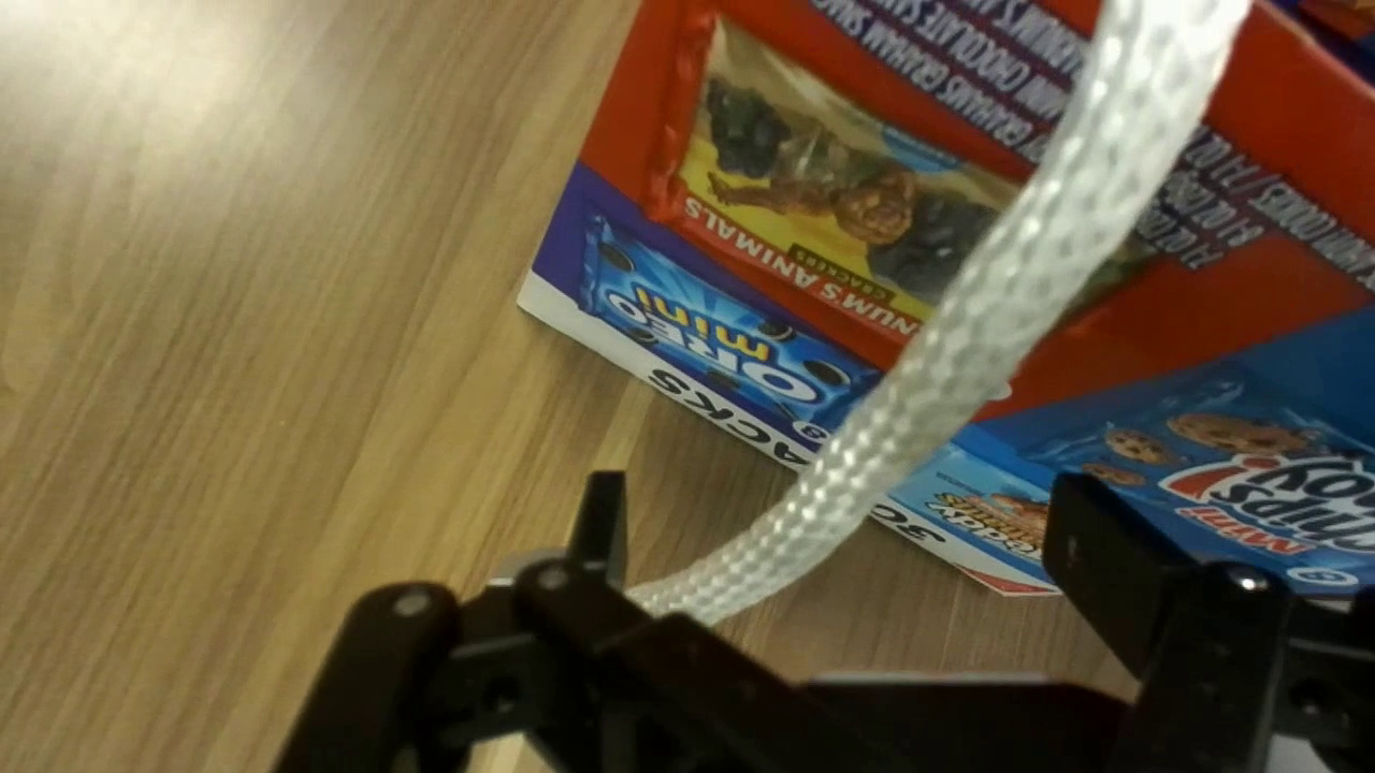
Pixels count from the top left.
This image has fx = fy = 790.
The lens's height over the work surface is 0.284 m.
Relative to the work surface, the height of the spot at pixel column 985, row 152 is 0.196 m.
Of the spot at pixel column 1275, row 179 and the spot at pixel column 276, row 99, the spot at pixel column 276, row 99 is lower.
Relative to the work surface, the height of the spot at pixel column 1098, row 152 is 0.226 m.
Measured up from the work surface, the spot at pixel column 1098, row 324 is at 0.179 m.
